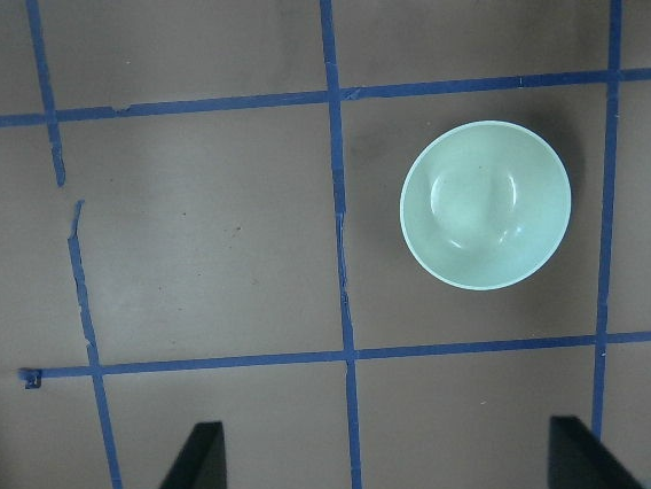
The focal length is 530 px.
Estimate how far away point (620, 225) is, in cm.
48.0
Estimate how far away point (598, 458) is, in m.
0.120
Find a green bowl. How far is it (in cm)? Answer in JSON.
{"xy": [485, 198], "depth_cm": 47.1}
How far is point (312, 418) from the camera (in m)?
0.525
